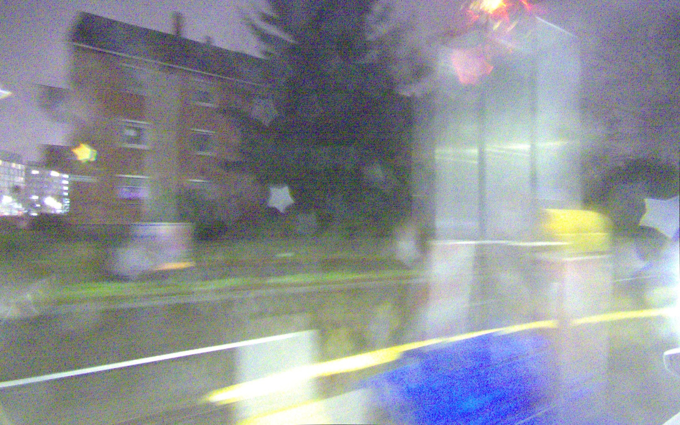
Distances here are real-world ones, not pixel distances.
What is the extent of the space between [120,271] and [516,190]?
9049mm

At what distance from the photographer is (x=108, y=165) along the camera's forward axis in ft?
58.0

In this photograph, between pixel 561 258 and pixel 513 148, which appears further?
pixel 513 148

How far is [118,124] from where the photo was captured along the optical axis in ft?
59.2

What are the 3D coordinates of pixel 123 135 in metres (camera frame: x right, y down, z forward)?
(-13.71, -4.81, 21.84)

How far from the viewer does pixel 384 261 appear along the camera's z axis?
36.7ft

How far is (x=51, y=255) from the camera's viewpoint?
851 centimetres

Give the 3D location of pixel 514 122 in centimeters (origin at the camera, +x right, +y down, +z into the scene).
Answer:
(140, -72, 283)

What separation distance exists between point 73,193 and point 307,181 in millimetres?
12111

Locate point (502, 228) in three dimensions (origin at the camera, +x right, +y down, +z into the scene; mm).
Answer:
(1314, 106, 2861)

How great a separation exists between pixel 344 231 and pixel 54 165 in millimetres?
15426

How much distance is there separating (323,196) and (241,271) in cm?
600

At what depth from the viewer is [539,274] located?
2.32 metres

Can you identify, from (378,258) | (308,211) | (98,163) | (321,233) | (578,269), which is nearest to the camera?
(578,269)

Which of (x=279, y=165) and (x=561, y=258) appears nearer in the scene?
(x=561, y=258)

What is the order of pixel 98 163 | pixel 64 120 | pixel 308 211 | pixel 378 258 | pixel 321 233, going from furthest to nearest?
pixel 64 120 > pixel 98 163 > pixel 308 211 > pixel 321 233 > pixel 378 258

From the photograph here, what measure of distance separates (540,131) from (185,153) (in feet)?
65.8

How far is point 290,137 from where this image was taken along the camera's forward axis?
13485 mm

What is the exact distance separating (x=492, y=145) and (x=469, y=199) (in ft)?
1.68

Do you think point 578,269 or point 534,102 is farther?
point 534,102

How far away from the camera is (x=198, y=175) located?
65.4ft

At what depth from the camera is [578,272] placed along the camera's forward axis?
2148 millimetres

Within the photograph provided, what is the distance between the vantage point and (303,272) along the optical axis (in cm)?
835
